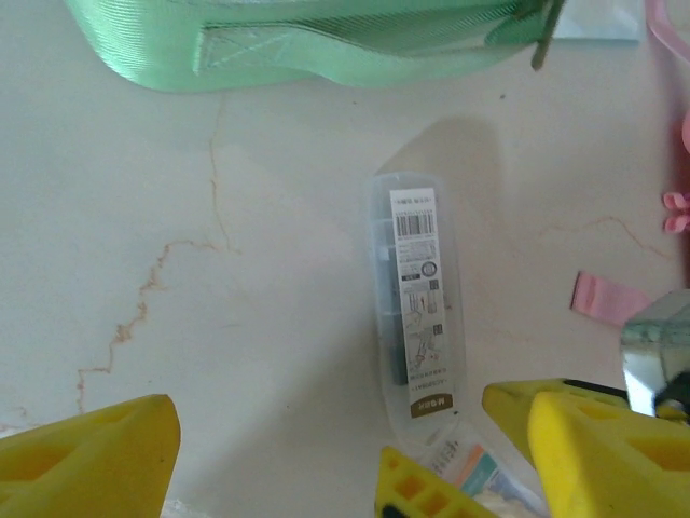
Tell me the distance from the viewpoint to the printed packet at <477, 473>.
9 inches.
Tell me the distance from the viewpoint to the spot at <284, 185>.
8 inches.
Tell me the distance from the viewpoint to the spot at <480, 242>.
9 inches.
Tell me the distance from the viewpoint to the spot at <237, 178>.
7 inches.
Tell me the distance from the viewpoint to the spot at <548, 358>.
10 inches.
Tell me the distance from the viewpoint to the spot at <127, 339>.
7 inches.
